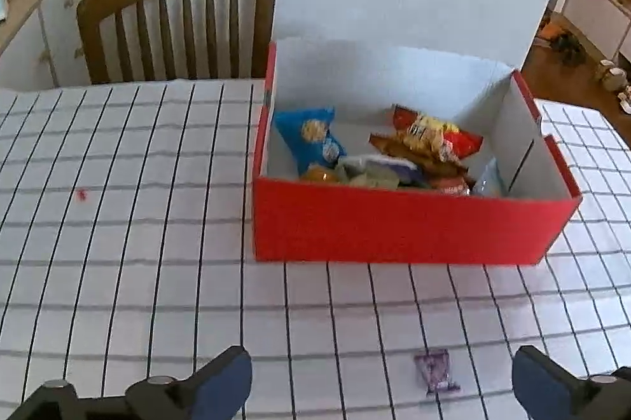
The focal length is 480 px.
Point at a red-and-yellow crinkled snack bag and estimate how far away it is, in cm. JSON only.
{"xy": [427, 135], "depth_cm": 47.2}
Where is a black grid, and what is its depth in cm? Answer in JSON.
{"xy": [70, 232], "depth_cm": 39.3}
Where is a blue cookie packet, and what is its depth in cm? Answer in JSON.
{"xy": [304, 129], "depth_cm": 47.0}
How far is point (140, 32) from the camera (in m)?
0.834
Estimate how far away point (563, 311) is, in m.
0.447
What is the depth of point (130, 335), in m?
0.347
